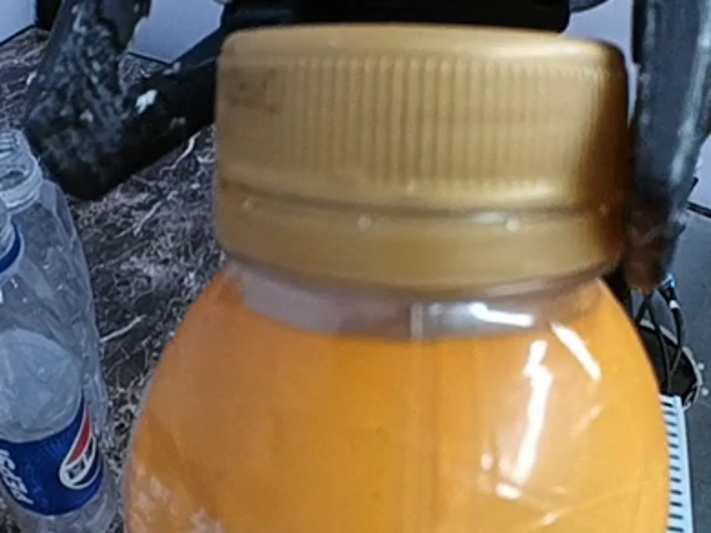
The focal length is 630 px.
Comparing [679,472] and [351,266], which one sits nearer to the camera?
[351,266]

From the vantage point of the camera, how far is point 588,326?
0.219ft

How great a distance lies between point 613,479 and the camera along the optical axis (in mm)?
63

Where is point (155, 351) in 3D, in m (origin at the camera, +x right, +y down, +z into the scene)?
(-0.141, 0.062, 0.426)

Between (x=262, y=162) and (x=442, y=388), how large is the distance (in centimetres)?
2.9

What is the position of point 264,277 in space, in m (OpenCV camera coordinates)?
(-0.010, 0.001, 0.067)

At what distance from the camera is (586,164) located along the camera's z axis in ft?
0.197

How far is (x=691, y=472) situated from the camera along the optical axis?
0.433m

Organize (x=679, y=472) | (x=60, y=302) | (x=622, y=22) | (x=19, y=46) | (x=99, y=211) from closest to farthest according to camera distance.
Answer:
(x=60, y=302)
(x=679, y=472)
(x=99, y=211)
(x=622, y=22)
(x=19, y=46)

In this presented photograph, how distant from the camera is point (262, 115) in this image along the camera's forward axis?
0.063 meters

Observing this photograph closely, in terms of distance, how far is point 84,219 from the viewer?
1.642 feet

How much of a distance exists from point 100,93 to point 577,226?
6.1 cm

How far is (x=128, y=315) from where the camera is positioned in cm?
44.3

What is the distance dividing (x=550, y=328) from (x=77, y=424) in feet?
0.740

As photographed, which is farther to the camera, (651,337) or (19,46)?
(19,46)

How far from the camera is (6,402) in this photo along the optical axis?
0.201 m

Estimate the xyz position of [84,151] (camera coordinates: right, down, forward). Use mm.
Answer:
(-35, -14, 75)

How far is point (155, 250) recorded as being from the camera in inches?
19.45

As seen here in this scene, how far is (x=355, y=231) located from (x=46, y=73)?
0.144ft

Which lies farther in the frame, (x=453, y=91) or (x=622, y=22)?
(x=622, y=22)

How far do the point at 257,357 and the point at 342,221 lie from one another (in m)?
0.018

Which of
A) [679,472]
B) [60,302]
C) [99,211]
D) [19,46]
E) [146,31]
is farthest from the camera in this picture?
[146,31]
